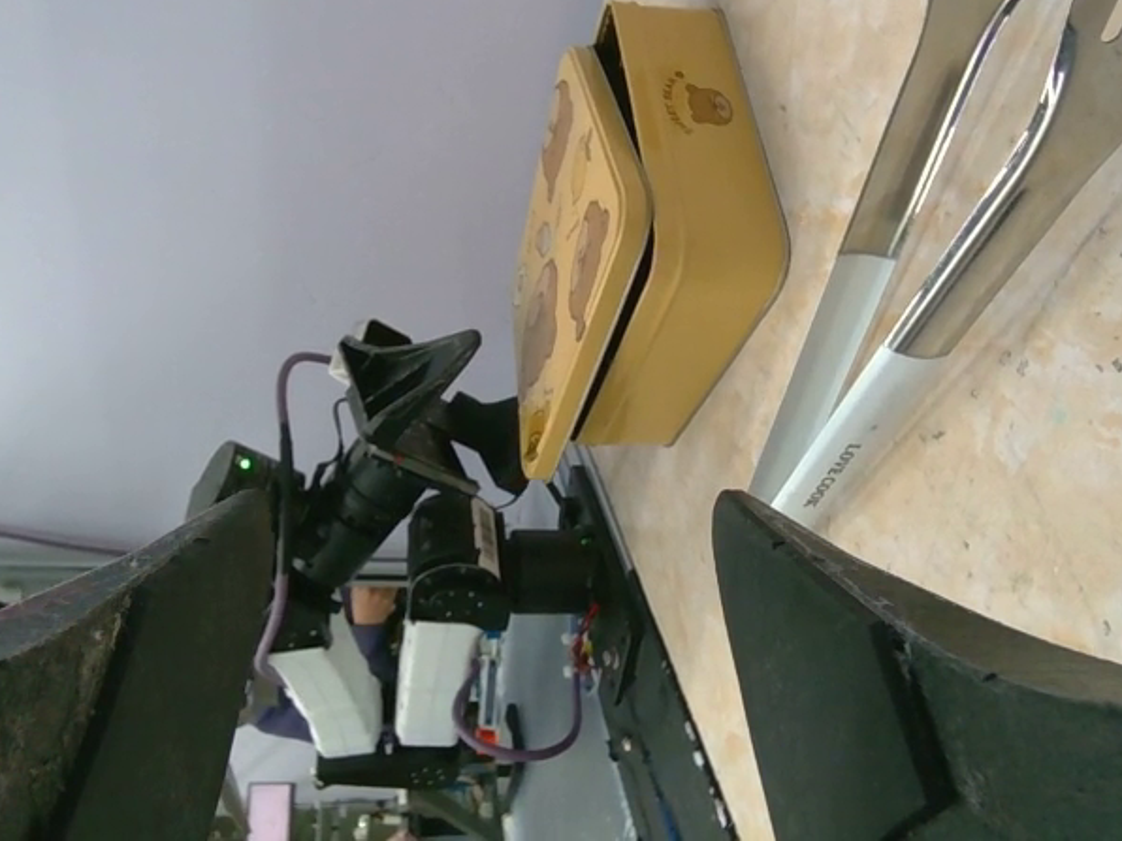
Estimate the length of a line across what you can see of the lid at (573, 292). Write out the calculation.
Real span: about 20.3 cm
Edge pixels: (536, 479), (613, 97)
Span in pixels = sqrt((613 - 536)^2 + (479 - 97)^2) = 390 px
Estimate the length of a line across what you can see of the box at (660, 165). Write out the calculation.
Real span: about 22.4 cm
Edge pixels: (638, 443), (673, 8)
Span in pixels = sqrt((673 - 638)^2 + (443 - 8)^2) = 436 px
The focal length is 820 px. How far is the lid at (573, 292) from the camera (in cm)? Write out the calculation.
Distance = focal length * real span / span in pixels = 820 * 20.3 / 390 = 42.7 cm
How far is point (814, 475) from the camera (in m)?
0.275
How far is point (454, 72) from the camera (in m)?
0.718
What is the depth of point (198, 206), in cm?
75.3
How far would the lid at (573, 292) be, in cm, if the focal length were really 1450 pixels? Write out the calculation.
Distance = focal length * real span / span in pixels = 1450 * 20.3 / 390 = 75.5 cm
